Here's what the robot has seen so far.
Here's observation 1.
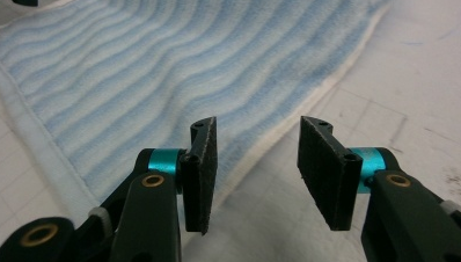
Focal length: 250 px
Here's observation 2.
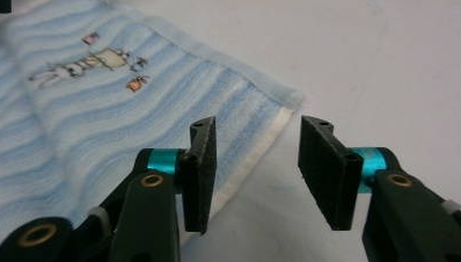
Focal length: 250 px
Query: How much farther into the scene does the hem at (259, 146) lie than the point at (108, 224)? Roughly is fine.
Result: 8cm
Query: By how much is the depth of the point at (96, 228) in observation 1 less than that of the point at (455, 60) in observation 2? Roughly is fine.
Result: 9cm
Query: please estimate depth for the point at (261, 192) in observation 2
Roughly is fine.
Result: 13cm
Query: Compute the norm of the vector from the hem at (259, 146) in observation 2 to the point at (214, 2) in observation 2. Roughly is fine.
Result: 14cm
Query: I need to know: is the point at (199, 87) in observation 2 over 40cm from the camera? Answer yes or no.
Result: No
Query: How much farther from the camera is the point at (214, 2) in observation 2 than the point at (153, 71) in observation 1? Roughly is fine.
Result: 3cm
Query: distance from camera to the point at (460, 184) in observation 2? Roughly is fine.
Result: 12cm
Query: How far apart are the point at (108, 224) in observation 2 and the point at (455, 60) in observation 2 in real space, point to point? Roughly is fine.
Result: 21cm
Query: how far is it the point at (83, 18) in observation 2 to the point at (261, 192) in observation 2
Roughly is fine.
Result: 21cm
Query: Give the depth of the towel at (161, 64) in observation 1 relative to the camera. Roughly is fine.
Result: 18cm
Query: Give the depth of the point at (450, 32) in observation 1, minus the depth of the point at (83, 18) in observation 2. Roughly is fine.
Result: -5cm
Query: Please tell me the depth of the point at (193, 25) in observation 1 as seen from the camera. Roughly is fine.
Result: 20cm
